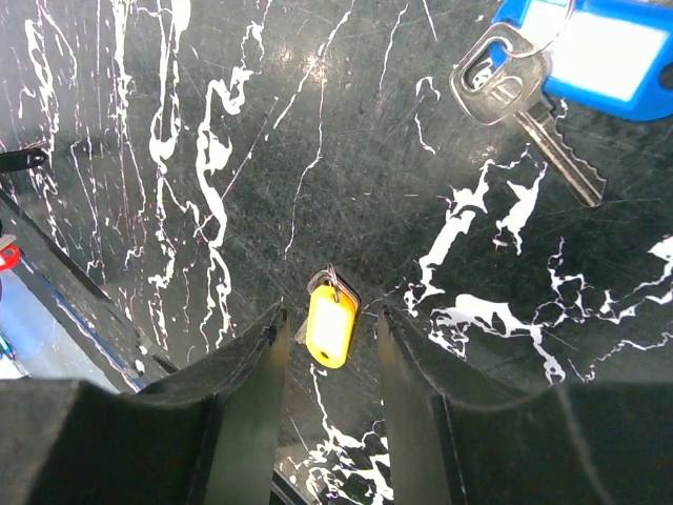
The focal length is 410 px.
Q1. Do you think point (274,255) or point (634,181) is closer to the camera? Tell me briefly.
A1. point (634,181)

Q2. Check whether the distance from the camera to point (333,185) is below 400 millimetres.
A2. Yes.

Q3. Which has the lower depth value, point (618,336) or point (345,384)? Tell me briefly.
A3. Closer: point (618,336)

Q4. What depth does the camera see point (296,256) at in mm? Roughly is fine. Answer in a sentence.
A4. The depth is 188 millimetres.

